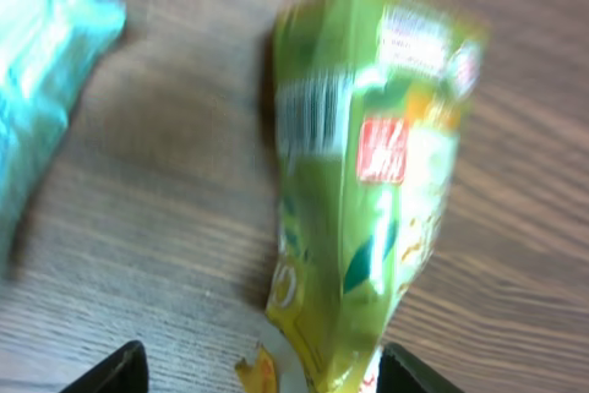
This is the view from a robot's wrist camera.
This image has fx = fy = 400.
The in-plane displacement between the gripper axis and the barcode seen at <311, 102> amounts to 1.3 cm to the right and 5.5 cm up.
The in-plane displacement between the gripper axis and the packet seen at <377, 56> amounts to 2.8 cm to the right and 6.7 cm up.
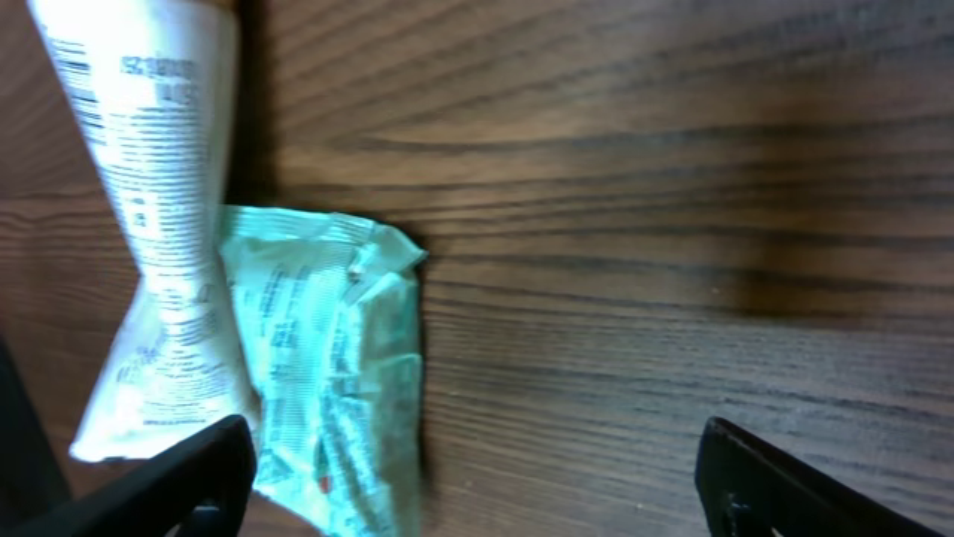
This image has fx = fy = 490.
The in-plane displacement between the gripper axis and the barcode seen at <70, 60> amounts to 10.2 cm to the left and 6.8 cm up.
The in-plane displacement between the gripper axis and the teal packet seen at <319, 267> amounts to 4.4 cm to the left and 1.3 cm up.
